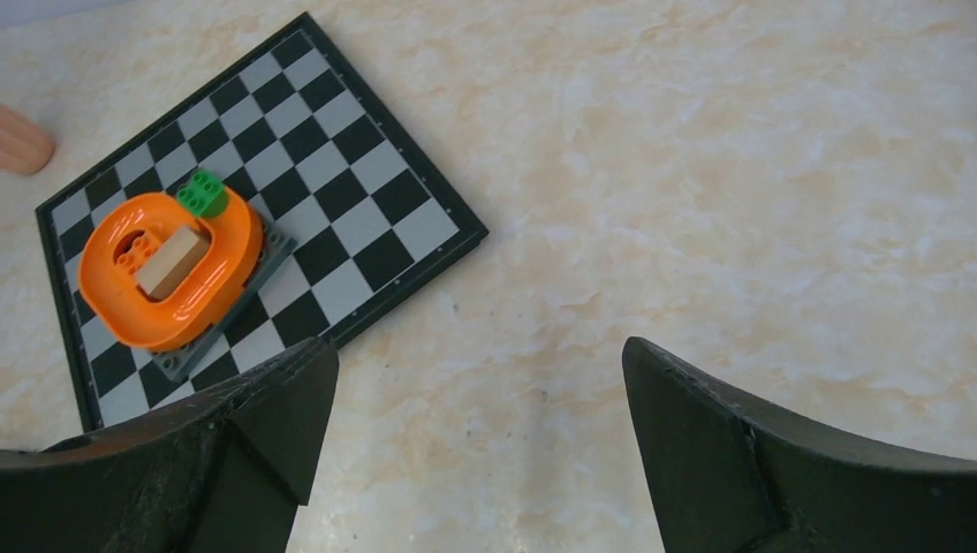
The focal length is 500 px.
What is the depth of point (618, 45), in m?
0.388
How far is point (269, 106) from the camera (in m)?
0.432
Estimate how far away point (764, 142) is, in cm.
32.7
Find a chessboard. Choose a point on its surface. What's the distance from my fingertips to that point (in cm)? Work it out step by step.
Where the fingertips would meet: at (475, 348), depth ≈ 14.9 cm
Chessboard: at (286, 126), depth ≈ 41.7 cm
Forward = object depth − fingertip depth = 41.7 − 14.9 = 26.8 cm
Right of the fingertips ≈ -16.7 cm
Down from the fingertips ≈ -15.0 cm
Distance = √(forward² + right² + down²) = √(26.8² + (-16.7)² + (-15.0)²) = 35.0 cm
